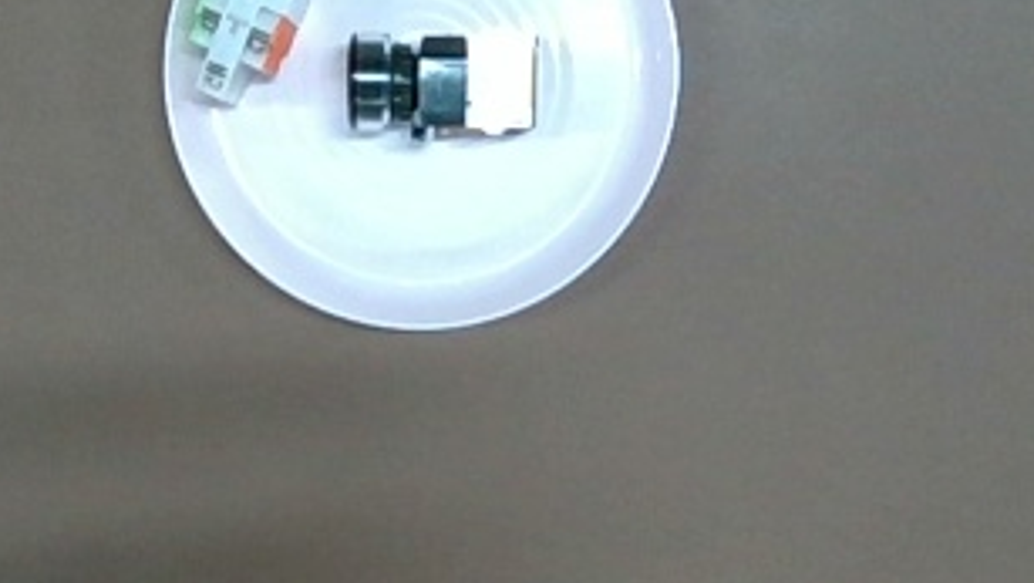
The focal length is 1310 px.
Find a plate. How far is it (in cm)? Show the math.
Location: (449, 240)
Edges: (163, 72), (678, 72)
Span in pixels = 678 − 163 = 515 px
Physical span ≈ 18.5 cm
Depth = focal length × physical span ÷ span in pixels = 1310 × 18.5 ÷ 515 = 47.1 cm
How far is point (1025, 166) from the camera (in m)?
0.48
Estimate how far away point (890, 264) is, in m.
0.48
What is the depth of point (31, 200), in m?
0.49
